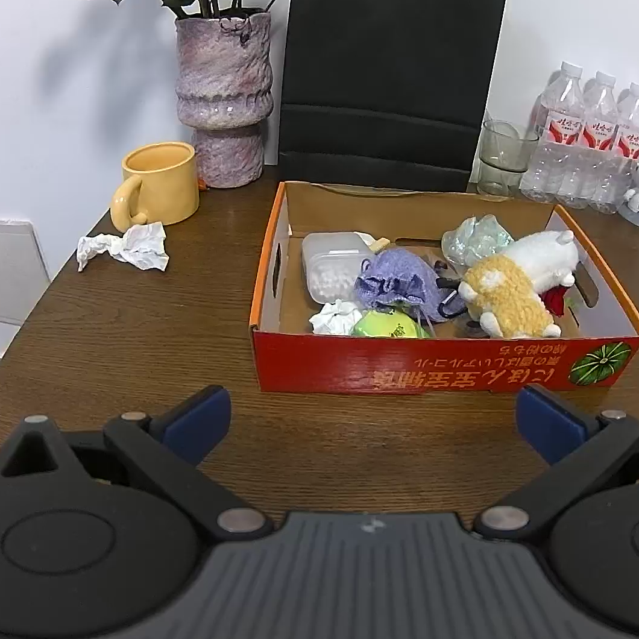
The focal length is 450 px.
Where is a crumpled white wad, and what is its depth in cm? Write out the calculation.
Pixel: (338, 319)
Edge pixels: (312, 316), (360, 319)
Size in pixels = √((360 − 312)² + (319 − 316)²) = 48 px
Real size ≈ 4.0 cm
Depth = focal length × real size ÷ size in pixels = 450 × 4.0 ÷ 48 = 37.5 cm
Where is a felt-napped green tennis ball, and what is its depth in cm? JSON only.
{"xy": [386, 325], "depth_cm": 36.3}
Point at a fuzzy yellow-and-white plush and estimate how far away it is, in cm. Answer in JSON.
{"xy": [516, 284], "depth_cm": 37.3}
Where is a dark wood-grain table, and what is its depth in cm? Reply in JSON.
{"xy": [136, 345], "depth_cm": 36.2}
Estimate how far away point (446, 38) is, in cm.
47.6
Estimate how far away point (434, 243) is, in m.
0.536
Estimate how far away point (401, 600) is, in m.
0.044
